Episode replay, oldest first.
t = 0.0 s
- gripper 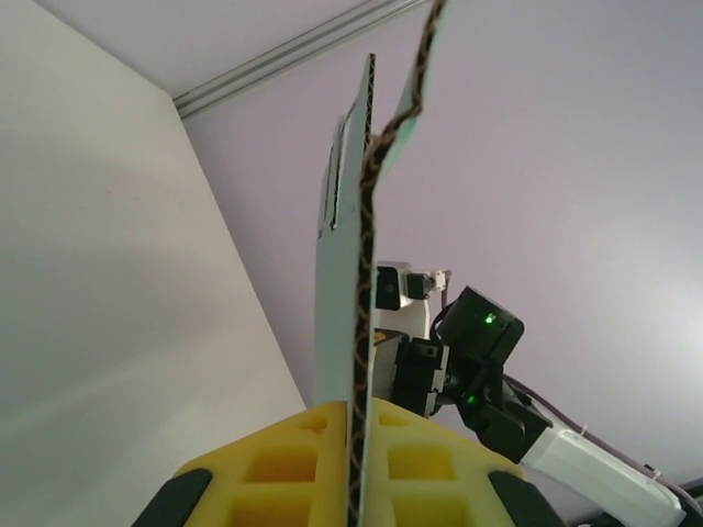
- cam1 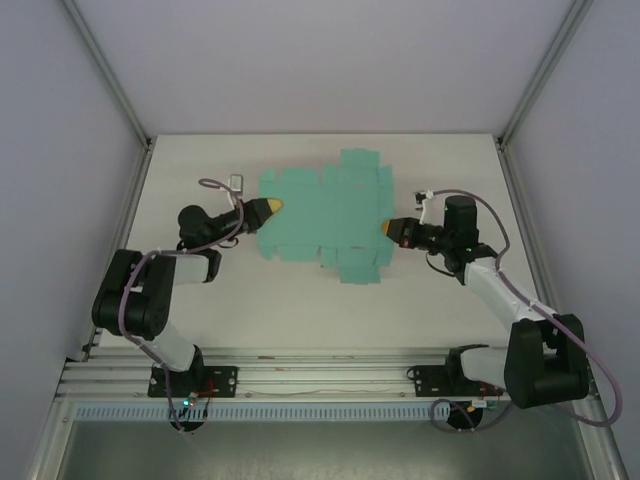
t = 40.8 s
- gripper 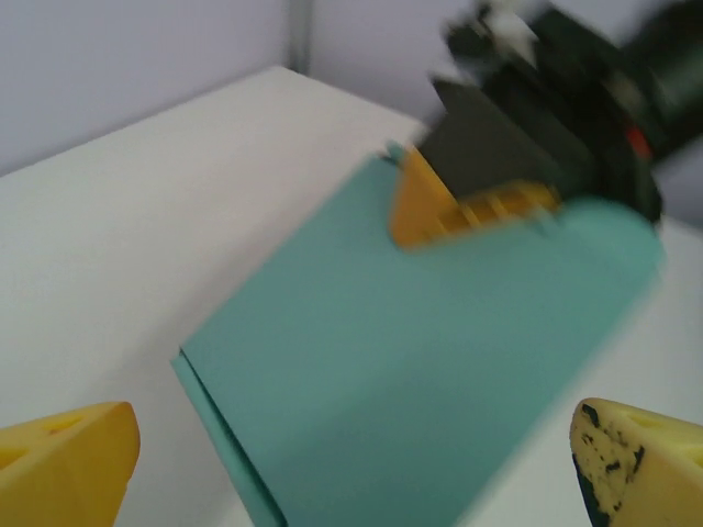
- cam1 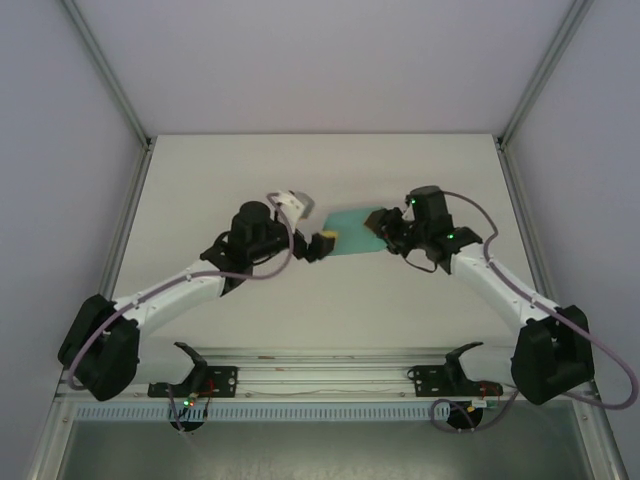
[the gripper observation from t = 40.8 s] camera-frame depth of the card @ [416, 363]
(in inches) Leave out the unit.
6.7
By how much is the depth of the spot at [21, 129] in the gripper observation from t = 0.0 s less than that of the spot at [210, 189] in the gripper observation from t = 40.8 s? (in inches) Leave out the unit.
4.8
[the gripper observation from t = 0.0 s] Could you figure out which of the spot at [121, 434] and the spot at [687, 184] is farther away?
spot at [687, 184]
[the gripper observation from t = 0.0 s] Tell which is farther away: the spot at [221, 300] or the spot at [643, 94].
spot at [643, 94]
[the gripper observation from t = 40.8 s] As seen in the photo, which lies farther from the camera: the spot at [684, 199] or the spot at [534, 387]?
spot at [684, 199]
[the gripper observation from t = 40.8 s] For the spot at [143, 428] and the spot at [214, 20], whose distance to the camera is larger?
spot at [214, 20]
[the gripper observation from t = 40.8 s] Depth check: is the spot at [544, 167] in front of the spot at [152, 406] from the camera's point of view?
yes
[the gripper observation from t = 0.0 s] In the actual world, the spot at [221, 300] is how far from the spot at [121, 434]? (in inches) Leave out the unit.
11.8
